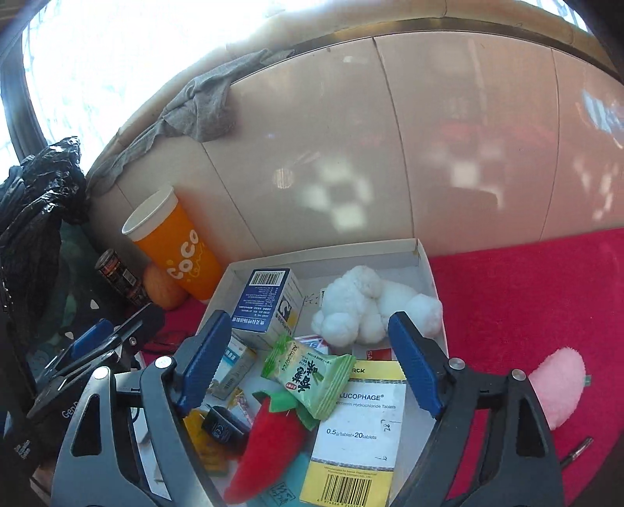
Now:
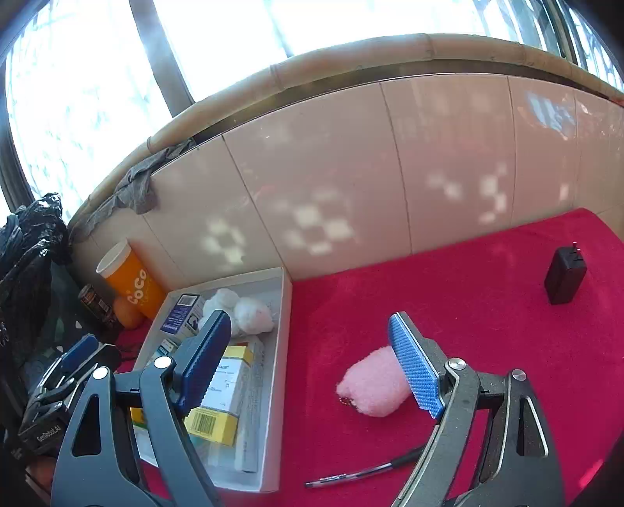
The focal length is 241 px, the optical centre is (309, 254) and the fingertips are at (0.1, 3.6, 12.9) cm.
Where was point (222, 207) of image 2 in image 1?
[350, 140]
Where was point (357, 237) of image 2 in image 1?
[512, 210]
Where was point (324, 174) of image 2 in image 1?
[492, 127]
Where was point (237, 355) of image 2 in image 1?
[395, 376]
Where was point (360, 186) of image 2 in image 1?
[526, 151]
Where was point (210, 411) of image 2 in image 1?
[359, 472]
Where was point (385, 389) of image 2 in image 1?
[573, 400]
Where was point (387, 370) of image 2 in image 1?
[575, 378]
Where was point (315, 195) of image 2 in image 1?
[481, 148]
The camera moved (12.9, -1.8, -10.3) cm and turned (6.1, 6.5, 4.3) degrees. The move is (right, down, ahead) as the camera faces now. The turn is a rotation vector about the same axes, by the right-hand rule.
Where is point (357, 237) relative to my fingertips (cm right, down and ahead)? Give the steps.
Same point in image 1: (512, 210)
Lens distortion: too large to triangulate
Depth ≈ 33.6 cm
Right of the camera ≈ 6.9 cm
Down from the camera ≈ -2.5 cm
Offset = (right, down, depth) − fingertips = (6.9, -2.5, 33.6) − (0.1, 3.6, 12.9) = (6.8, -6.1, 20.7) cm
Between the fingers? no
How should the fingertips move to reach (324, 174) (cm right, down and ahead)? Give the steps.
Same point in image 1: (492, 127)
Lens distortion: too large to triangulate
Depth ≈ 28.4 cm
Right of the camera ≈ 1.9 cm
Down from the camera ≈ -9.9 cm
Offset = (right, down, depth) − fingertips = (1.9, -9.9, 28.4) − (0.1, 3.6, 12.9) = (1.8, -13.5, 15.5) cm
Between the fingers? no
